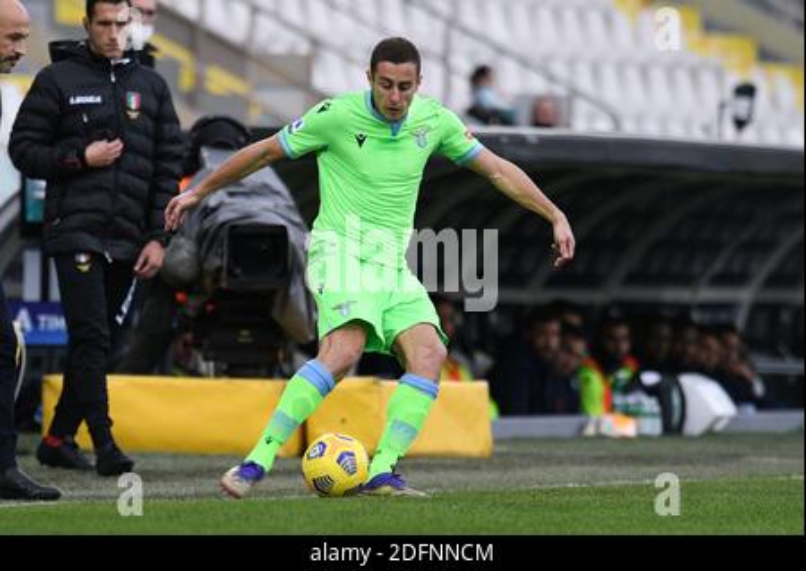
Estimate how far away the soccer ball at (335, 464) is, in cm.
825.8
